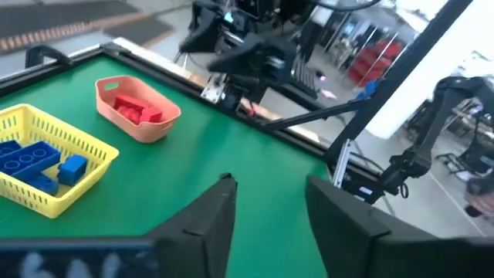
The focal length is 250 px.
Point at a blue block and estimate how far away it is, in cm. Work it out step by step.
Pixel: (71, 168)
Opposite edges: (68, 184), (75, 154)
Size in the image = √((75 − 68)² + (184 − 154)²) = 31 px
Actual size ≈ 4.4 cm
Depth = focal length × actual size ÷ size in the image = 250 × 4.4 ÷ 31 = 35.5 cm
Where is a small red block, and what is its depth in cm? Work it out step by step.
Pixel: (151, 114)
Opposite edges: (142, 112), (161, 115)
Size in the image = √((161 − 142)² + (115 − 112)²) = 19 px
Actual size ≈ 3.7 cm
Depth = focal length × actual size ÷ size in the image = 250 × 3.7 ÷ 19 = 48.7 cm
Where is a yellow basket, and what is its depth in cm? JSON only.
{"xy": [29, 127], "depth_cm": 37.2}
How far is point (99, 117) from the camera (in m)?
0.495
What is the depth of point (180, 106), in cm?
68.2
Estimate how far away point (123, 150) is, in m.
0.463
